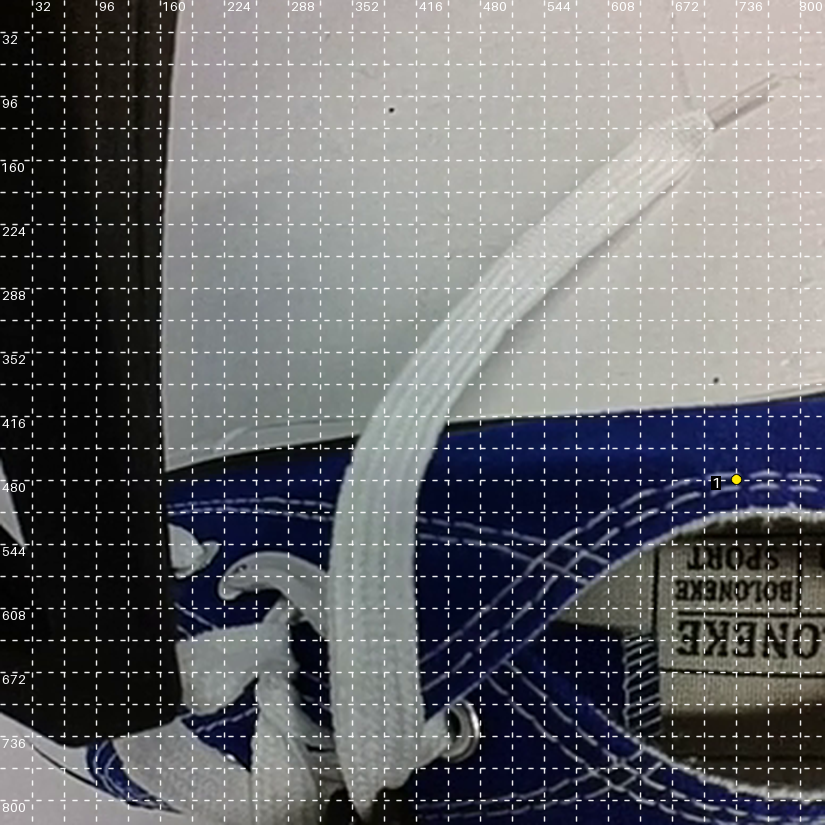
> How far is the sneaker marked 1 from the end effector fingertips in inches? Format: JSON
{"estimate_in": 2.6}
